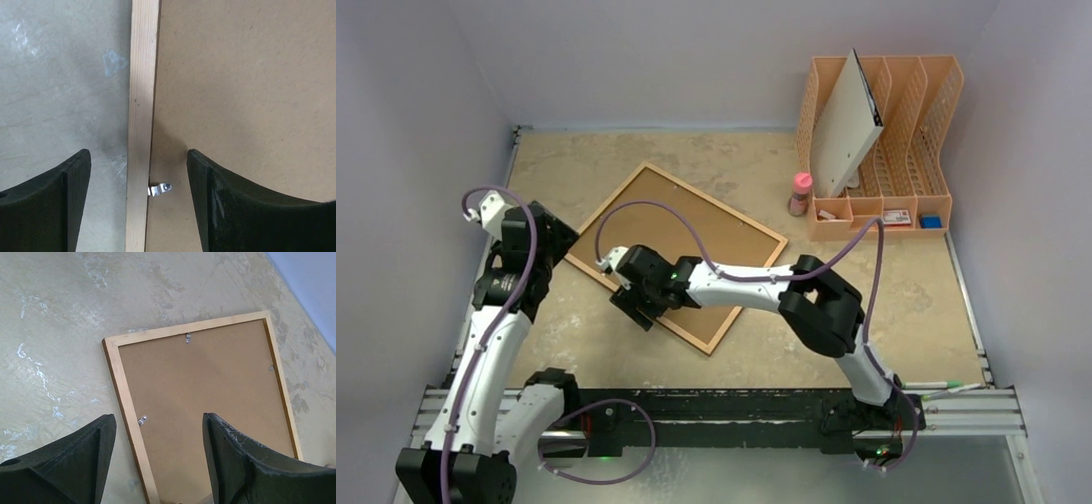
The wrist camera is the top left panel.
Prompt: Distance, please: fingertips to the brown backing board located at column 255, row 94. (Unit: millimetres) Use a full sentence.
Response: The distance separating the brown backing board located at column 255, row 94 from the fingertips is 85mm.

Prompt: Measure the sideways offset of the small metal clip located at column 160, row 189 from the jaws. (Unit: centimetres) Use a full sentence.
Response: In the left-right direction, the small metal clip located at column 160, row 189 is displaced from the claw by 1.6cm to the right.

